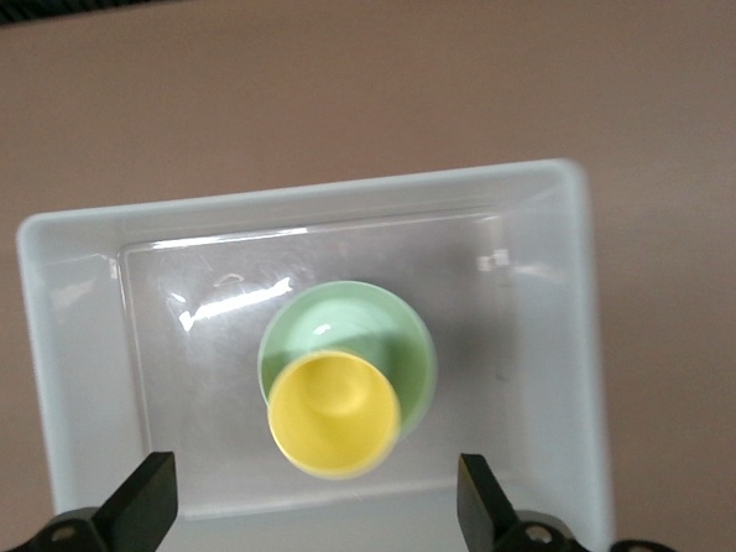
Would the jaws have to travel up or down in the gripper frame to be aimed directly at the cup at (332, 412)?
The gripper should go down.

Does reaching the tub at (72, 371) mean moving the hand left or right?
That's left.

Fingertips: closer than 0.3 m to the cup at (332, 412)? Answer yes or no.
yes

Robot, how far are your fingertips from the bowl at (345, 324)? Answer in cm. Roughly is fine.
Around 21 cm to the bowl at (345, 324).

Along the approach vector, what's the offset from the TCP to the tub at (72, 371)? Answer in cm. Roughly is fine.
Roughly 14 cm.

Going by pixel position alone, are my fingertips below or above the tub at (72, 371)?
In the picture, the fingertips are below the tub at (72, 371).

